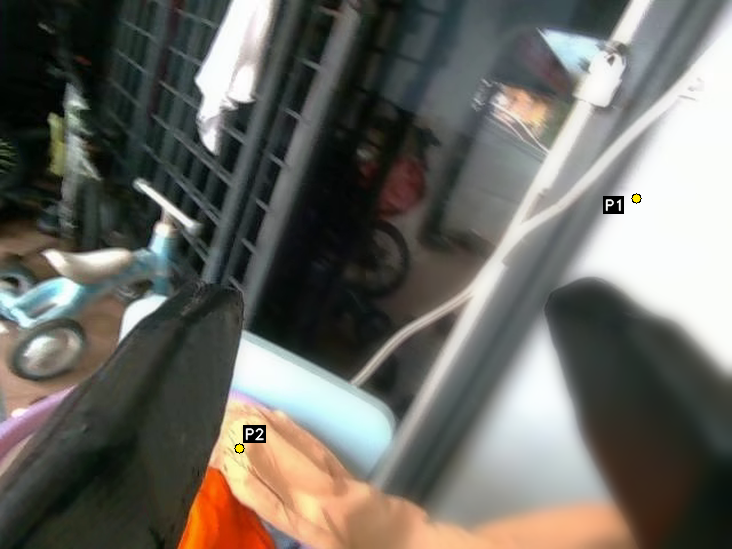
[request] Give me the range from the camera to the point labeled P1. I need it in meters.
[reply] About 0.743 m from the camera.
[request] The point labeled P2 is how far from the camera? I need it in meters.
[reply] Around 0.486 m.
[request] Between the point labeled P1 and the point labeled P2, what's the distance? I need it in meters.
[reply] 0.696 m
